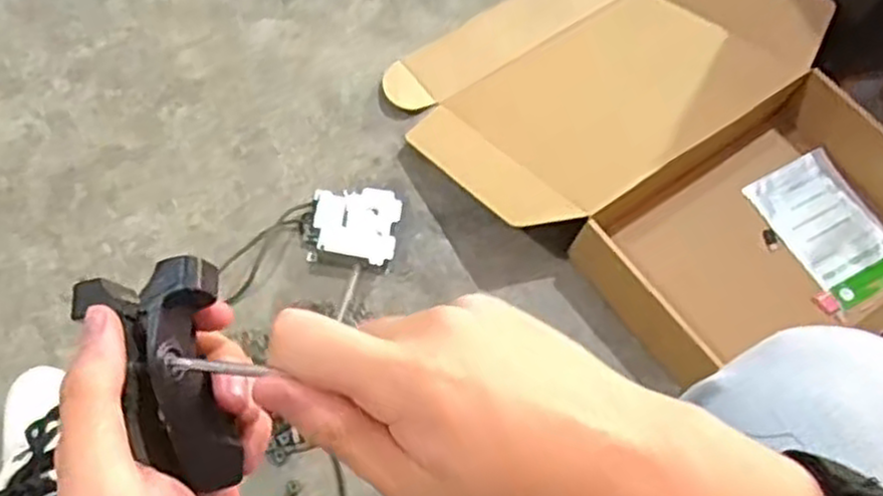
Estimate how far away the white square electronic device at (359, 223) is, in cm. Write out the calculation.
Edges: (309, 221), (399, 220)
Physical span ~ 10.4 cm
Apparent span = sqrt((399 - 309)**2 + (221 - 220)**2) = 90 px
Focal length ~ 770 px
Depth = focal length * physical span / apparent span = 770 * 10.4 / 90 = 89.0 cm
